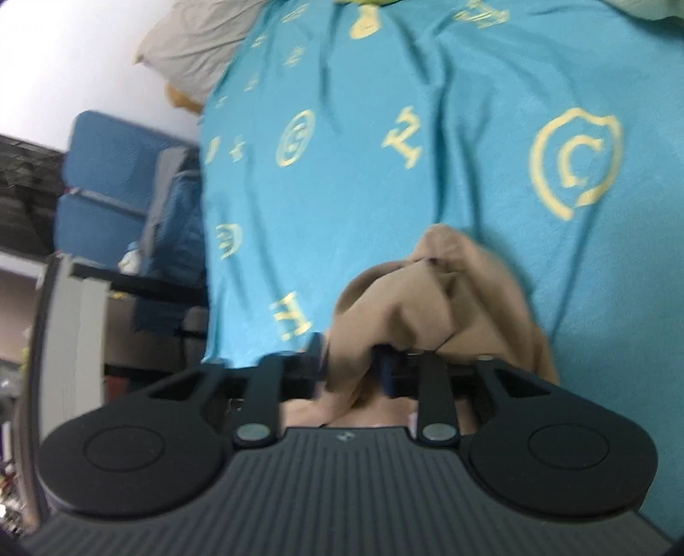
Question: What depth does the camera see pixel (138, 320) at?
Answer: Approximately 114.6 cm

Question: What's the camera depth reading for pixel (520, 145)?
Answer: Approximately 16.8 cm

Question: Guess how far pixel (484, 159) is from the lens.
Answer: Approximately 18.4 cm

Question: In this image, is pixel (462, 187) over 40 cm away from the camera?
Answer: No

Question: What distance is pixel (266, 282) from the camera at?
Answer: Approximately 34.1 cm

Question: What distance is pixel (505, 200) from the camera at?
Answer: Approximately 16.8 cm

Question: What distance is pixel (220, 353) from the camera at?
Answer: Approximately 42.1 cm

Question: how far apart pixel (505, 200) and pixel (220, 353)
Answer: Approximately 40.8 cm

